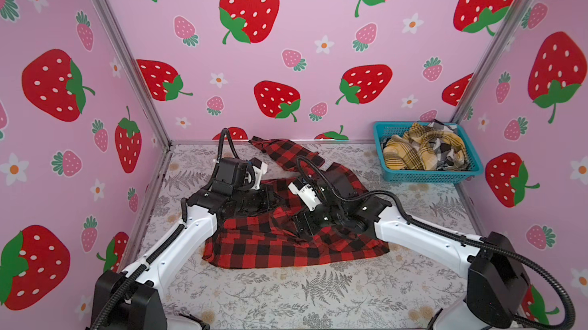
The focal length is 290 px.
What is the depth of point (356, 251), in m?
0.918
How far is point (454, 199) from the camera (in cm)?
106.1
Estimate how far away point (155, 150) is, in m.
1.218
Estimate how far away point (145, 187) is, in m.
1.127
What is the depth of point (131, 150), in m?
1.005
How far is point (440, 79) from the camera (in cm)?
105.5
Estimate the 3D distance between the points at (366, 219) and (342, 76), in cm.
63.3
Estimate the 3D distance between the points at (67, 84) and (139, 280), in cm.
57.7
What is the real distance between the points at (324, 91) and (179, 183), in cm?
64.7
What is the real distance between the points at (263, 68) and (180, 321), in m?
0.798
